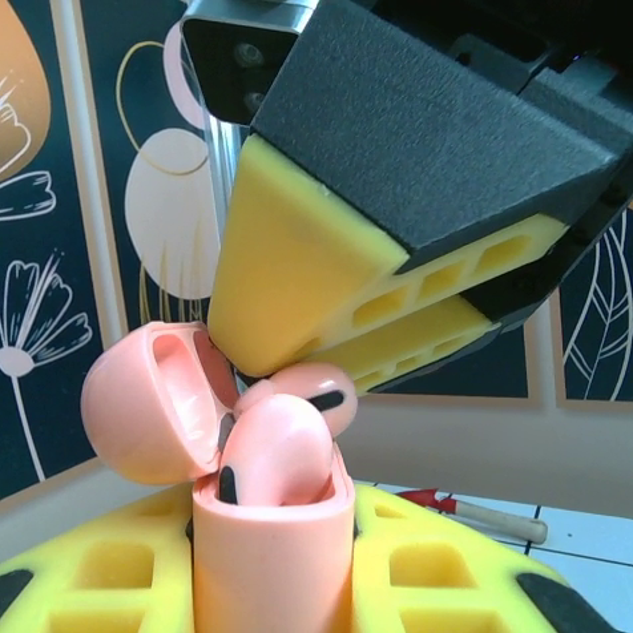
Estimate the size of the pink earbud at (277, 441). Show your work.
Actual size: about 1.5 cm
Edge pixels: (274, 505), (280, 394)
Size in the image = sqrt((280 - 274)^2 + (505 - 394)^2) = 111 px
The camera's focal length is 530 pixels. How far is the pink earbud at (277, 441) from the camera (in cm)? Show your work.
Distance = focal length * actual size / size in the image = 530 * 1.5 / 111 = 7.2 cm
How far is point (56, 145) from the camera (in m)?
0.601
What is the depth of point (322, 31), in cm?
9.2
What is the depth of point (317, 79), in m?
0.089
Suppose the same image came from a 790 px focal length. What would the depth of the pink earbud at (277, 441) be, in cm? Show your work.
Distance = focal length * actual size / size in the image = 790 * 1.5 / 111 = 10.7 cm
